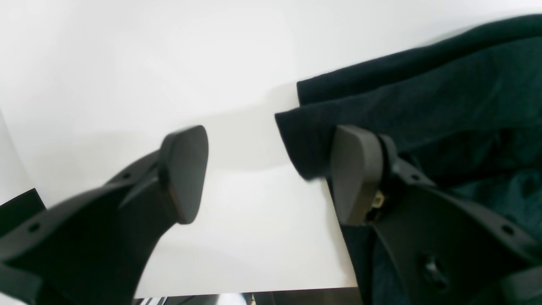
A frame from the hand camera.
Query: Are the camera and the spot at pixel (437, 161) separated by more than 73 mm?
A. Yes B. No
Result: A
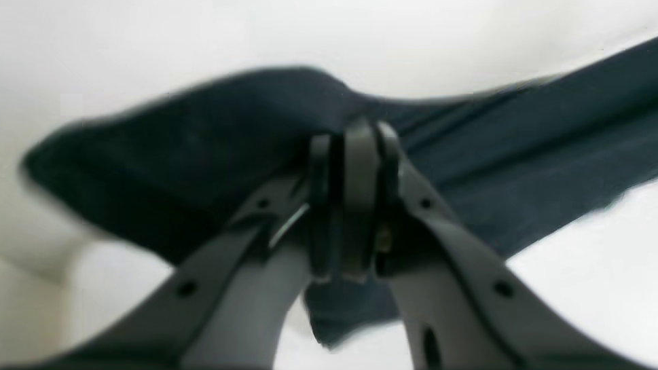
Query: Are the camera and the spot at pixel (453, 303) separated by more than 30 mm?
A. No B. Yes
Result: B
